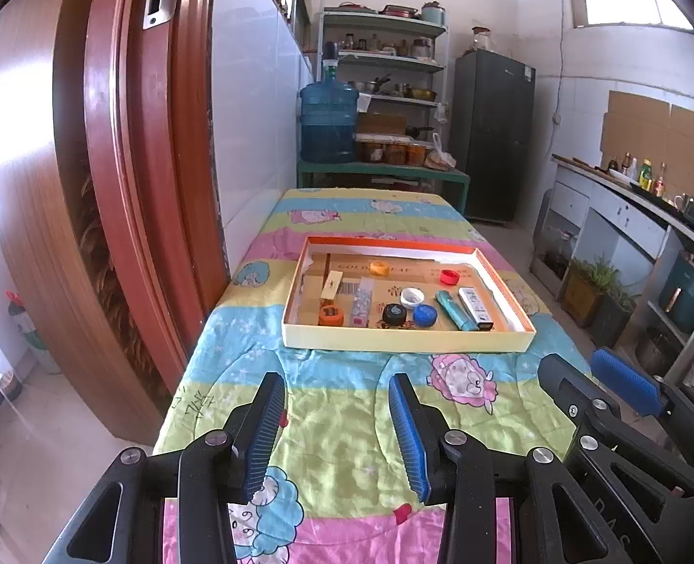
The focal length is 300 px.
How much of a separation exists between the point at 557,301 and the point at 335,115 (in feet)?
4.811

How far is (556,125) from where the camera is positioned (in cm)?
171.4

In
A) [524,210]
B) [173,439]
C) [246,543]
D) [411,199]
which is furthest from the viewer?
[524,210]

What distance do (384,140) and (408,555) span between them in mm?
1413

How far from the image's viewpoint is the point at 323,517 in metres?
0.164

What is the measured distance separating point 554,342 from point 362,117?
128.3 cm

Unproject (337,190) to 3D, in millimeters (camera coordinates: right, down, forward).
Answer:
(-29, -281, 885)

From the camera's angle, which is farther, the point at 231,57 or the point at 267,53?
the point at 267,53

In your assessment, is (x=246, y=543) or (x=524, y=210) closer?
(x=246, y=543)

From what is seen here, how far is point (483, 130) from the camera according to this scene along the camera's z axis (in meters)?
1.913

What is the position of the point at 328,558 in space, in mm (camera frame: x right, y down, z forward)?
(-10, 183, 135)

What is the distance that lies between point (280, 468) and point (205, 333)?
7.49 inches

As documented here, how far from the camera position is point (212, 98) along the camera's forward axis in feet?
0.999

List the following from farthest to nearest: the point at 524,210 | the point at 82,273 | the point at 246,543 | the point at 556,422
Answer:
the point at 524,210
the point at 82,273
the point at 556,422
the point at 246,543

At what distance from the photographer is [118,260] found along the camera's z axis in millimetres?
314

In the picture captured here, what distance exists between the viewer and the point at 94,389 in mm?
482

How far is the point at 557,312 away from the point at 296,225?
1.400m

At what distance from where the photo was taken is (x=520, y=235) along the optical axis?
2.196m

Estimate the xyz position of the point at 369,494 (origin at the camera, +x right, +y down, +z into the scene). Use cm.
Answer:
(1.8, 15.8, 18.2)

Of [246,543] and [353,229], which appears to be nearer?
[246,543]

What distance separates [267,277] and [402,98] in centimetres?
220.4

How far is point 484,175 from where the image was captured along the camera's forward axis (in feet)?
6.912

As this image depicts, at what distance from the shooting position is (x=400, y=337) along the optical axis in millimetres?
301
